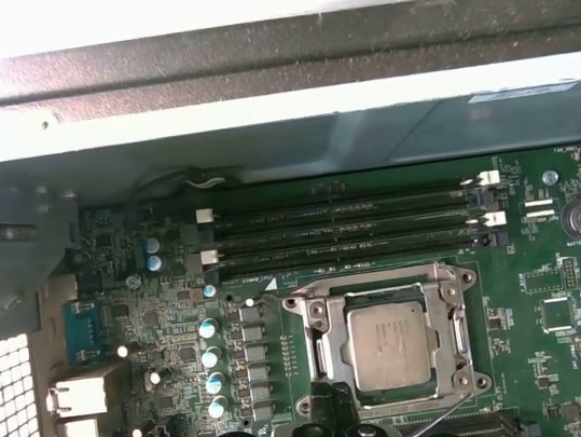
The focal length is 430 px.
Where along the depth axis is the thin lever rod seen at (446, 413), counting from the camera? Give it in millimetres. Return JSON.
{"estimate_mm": 216}
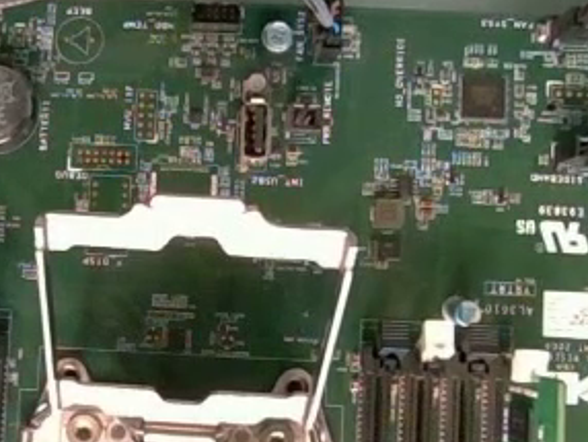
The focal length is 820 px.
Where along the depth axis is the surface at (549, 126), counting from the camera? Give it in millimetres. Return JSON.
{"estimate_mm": 217}
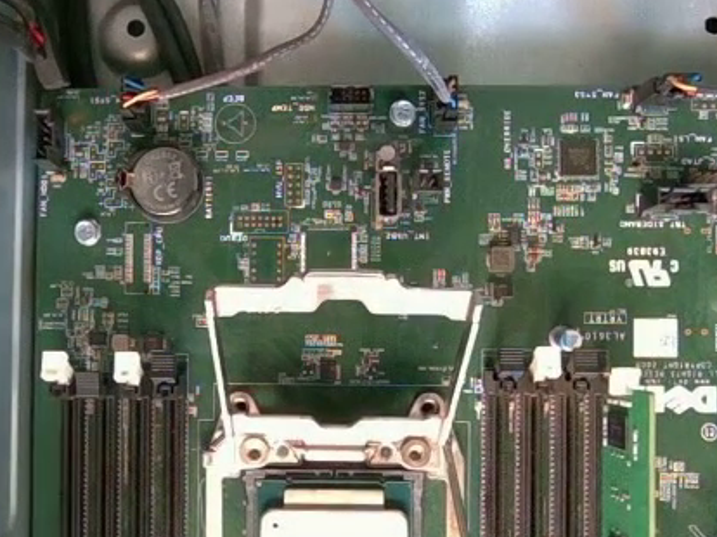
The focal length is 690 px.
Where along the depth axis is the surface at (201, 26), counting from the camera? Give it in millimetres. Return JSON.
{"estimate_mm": 227}
